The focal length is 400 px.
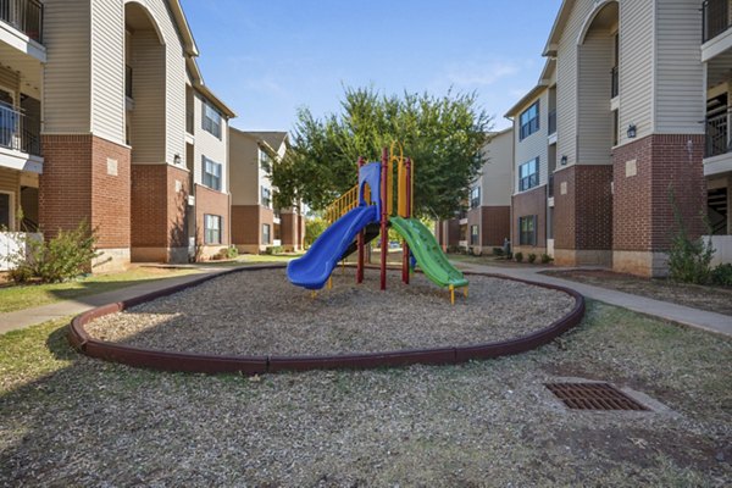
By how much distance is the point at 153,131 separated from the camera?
62.1ft

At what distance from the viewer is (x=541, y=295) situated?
9.14 m

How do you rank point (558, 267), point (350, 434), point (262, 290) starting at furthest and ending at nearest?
point (558, 267) > point (262, 290) > point (350, 434)

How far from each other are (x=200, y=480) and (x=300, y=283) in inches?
204

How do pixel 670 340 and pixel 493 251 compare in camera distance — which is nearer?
pixel 670 340

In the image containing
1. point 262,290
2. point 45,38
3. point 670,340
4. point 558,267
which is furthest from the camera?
point 558,267

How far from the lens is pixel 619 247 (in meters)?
14.7

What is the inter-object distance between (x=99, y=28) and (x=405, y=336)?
15.5 m

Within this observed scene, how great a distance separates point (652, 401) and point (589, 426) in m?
1.09

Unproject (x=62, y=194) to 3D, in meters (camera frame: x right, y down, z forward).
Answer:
(-10.22, -1.67, 13.65)

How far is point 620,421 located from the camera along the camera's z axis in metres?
3.46

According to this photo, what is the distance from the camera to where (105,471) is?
2660 millimetres

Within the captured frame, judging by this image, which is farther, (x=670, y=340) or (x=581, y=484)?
(x=670, y=340)

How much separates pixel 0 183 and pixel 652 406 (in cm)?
1986

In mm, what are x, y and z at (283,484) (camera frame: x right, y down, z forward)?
(-515, 1508, 2533)

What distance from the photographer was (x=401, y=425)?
3.32 meters

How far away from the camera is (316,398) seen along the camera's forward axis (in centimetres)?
381

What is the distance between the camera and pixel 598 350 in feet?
18.2

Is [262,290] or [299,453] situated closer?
[299,453]

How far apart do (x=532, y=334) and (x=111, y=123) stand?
1580cm

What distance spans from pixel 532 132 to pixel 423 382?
25.0m

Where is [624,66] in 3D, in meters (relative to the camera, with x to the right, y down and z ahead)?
(9.33, -6.42, 14.62)

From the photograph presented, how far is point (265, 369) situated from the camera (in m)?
4.38
